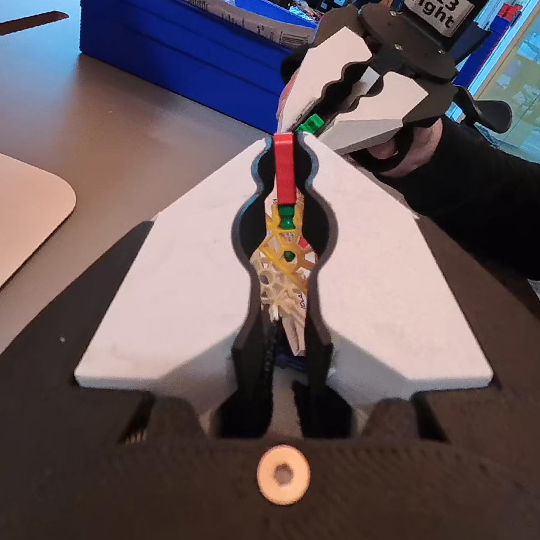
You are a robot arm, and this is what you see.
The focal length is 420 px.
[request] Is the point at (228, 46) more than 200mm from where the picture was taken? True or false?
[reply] true
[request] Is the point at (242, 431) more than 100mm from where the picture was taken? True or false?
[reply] true
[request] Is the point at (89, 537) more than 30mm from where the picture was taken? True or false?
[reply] true
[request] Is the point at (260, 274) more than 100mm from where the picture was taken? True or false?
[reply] true
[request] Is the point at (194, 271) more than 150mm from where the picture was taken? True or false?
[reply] false
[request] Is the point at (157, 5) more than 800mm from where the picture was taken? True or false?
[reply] false
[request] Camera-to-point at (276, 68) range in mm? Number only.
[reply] 417
